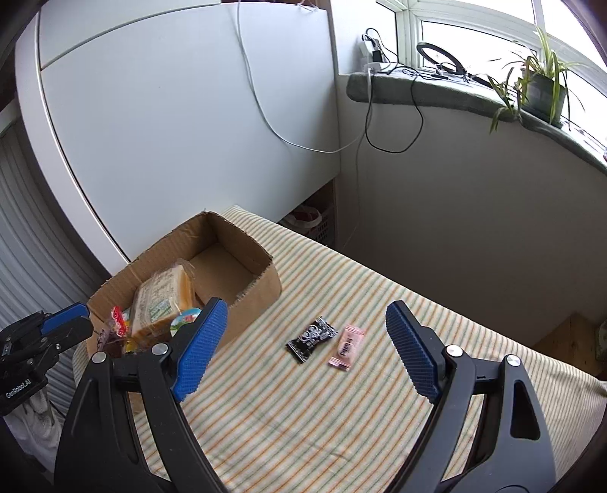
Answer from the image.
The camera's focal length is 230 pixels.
Question: Would you say point (284, 332) or point (228, 192) is farther from the camera?
Answer: Point (228, 192).

Question: The black candy wrapper @ (311, 339) or the striped desk @ (341, 417): which one is farther away from the camera?
Answer: The black candy wrapper.

Question: Calculate the distance from the striped desk @ (341, 417) to the black candy wrapper @ (311, 339). (Unit: cm)
Answer: ~8.9 centimeters.

Question: Measure how far point (228, 192) and the pink candy wrapper @ (346, 346) are from each other. (Unit: cm)
Answer: ~35.2 centimeters.

Question: Depth estimate for point (447, 232), please. (Unit: cm)
Answer: ~55.8 centimeters.

Question: Camera-to-pink candy wrapper @ (346, 346) range? (Unit: cm)
Answer: ~22.1 centimeters.

